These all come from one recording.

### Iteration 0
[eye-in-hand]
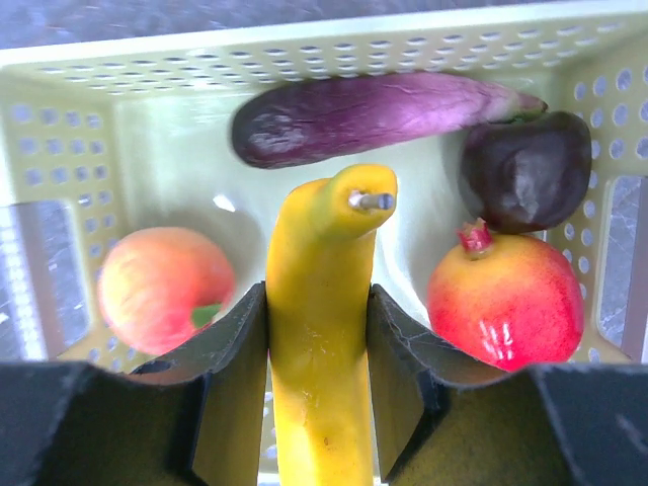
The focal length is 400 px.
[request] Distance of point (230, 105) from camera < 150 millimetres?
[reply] No.

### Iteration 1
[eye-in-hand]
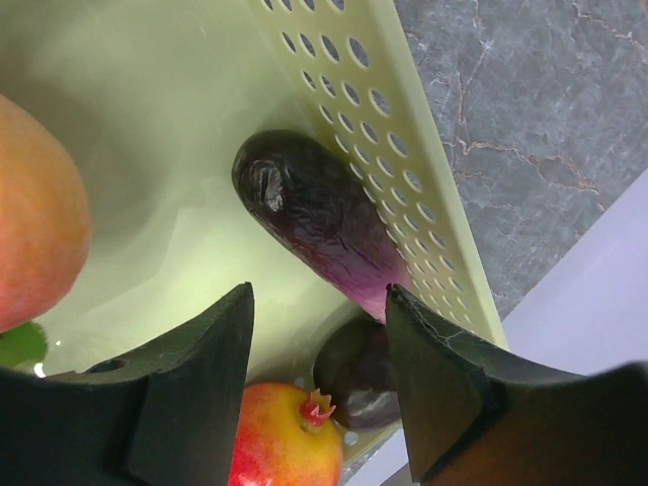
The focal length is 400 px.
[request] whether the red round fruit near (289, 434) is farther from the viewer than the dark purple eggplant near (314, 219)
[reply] Yes.

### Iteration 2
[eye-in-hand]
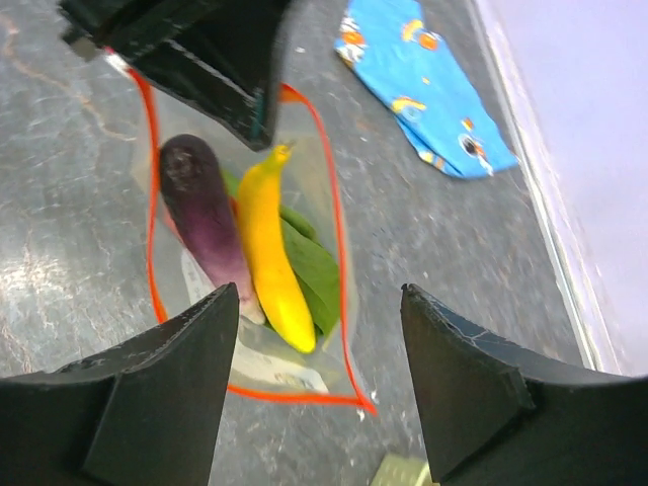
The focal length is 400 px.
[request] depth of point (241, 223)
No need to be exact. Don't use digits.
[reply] Three hundred twenty-four millimetres.
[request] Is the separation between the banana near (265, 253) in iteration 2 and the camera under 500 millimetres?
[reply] Yes.
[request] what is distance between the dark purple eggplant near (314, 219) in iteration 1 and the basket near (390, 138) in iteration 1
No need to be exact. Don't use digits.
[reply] Forty-five millimetres.
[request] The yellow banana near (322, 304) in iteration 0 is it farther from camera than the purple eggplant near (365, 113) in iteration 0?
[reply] No.
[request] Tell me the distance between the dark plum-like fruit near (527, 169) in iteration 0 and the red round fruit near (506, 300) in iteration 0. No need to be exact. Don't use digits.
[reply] Sixty-one millimetres.
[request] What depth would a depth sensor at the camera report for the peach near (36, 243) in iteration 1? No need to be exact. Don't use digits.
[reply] One hundred one millimetres.
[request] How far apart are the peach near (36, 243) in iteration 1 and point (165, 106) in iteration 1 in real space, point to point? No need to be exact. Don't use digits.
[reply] Seventy-three millimetres.
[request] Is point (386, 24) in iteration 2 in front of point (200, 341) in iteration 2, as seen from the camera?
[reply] No.
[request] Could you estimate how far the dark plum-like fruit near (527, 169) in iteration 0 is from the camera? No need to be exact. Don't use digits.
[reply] One hundred seventy-nine millimetres.
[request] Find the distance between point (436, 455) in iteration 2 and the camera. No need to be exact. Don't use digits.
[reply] One hundred six millimetres.
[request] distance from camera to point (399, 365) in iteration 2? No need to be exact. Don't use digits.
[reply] Four hundred forty-eight millimetres.
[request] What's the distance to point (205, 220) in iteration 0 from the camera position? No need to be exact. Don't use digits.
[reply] Two hundred fifty-eight millimetres.
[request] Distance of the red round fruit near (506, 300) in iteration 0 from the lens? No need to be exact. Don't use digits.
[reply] One hundred eighty-one millimetres.
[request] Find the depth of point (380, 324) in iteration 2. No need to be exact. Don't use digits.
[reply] Four hundred fifty-three millimetres.
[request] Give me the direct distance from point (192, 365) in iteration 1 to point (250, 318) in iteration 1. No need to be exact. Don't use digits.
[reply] Sixty-one millimetres.
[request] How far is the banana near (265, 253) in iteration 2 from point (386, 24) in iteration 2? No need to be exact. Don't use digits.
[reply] Four hundred thirty-seven millimetres.
